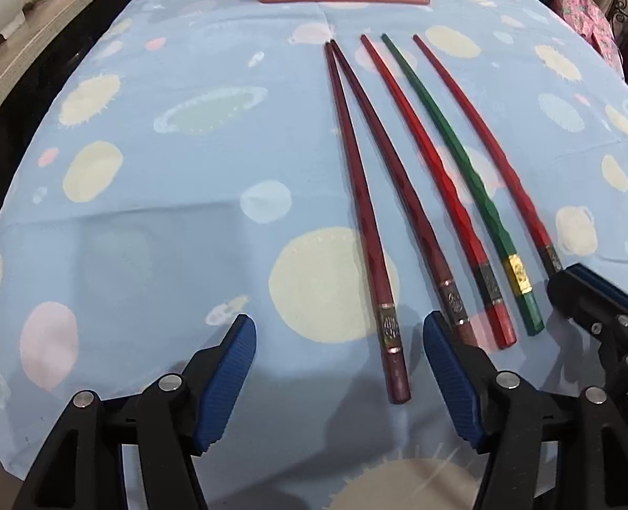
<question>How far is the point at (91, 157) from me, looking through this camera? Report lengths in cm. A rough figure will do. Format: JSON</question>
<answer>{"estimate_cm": 17}</answer>
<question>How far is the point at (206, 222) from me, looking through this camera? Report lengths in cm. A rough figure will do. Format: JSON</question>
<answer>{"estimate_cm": 15}</answer>
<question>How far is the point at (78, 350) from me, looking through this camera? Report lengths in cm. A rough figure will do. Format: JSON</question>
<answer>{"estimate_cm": 12}</answer>
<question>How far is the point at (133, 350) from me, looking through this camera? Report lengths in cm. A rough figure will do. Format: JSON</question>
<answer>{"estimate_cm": 12}</answer>
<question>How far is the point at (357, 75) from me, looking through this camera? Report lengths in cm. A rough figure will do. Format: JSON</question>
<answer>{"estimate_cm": 19}</answer>
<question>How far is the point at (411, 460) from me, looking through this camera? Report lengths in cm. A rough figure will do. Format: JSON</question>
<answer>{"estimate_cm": 10}</answer>
